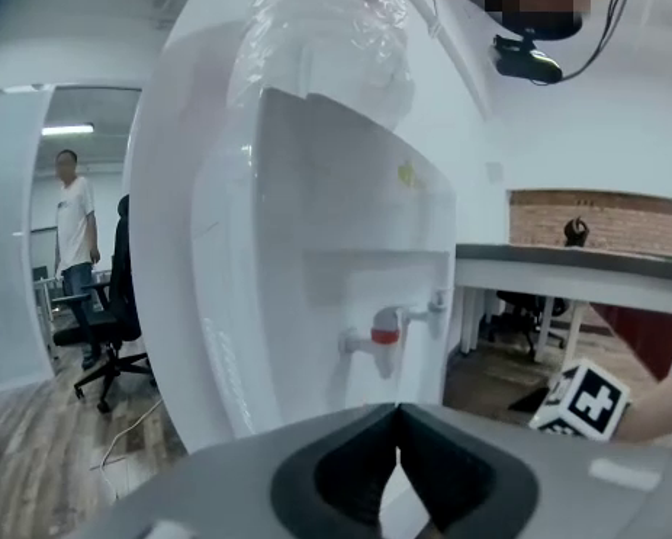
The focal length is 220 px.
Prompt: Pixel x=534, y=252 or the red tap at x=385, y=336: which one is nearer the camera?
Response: red tap at x=385, y=336

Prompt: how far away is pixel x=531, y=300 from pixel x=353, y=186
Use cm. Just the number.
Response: 202.3

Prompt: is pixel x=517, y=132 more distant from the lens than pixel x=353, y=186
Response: yes

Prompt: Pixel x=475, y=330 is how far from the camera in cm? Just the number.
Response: 132.5

